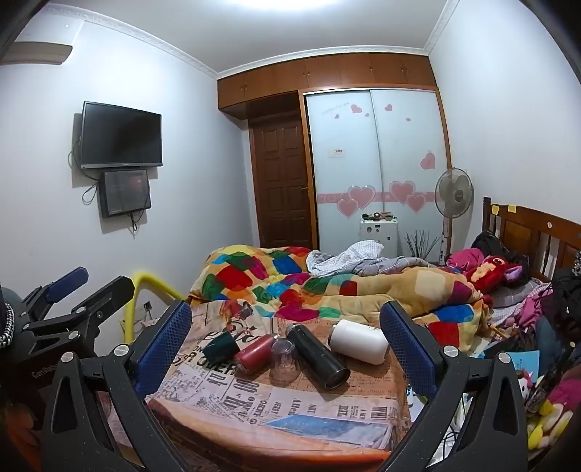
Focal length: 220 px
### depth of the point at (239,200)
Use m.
In camera coordinates, the point at (239,200) has a depth of 2.931 meters.

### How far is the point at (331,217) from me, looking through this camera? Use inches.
Measured from the camera, the point at (331,217) is 91.4 inches away.

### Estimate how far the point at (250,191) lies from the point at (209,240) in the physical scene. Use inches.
A string stretched from the point at (209,240) to the point at (250,191) would measure 46.6 inches.

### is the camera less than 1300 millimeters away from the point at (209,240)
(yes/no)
No.

